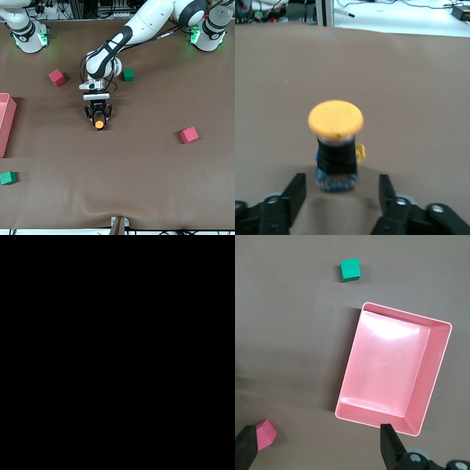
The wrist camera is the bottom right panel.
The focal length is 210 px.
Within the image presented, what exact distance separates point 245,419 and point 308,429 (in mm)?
207

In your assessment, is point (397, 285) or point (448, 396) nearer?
point (397, 285)

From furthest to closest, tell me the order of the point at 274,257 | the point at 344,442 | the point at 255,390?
the point at 344,442
the point at 255,390
the point at 274,257

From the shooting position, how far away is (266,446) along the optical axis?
66.6cm

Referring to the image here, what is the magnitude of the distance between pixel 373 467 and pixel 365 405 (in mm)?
216

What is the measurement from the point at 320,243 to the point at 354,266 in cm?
13.6

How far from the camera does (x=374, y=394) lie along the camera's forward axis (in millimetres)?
675

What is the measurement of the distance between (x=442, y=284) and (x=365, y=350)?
304mm

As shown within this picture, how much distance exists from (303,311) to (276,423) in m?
0.372

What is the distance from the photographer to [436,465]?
109 millimetres

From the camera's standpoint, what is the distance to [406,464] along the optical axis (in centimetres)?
10.3

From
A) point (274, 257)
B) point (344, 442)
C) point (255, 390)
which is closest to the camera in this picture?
point (274, 257)

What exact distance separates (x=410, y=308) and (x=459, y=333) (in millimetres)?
172

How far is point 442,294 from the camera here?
0.654m

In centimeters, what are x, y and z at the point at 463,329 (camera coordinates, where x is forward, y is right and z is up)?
(67.2, 33.9, 6.9)

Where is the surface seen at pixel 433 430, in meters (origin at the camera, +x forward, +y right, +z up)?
(0.703, 0.260, -0.253)

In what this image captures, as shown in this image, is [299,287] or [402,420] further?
[402,420]

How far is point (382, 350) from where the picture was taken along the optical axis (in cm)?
65.9

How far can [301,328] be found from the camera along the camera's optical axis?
24.89 inches

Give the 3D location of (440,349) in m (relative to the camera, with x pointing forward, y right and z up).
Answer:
(0.590, 0.237, 0.008)

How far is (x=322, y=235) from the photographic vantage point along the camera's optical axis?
60.6cm

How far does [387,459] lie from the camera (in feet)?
0.430

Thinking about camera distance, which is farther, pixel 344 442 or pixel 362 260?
pixel 344 442
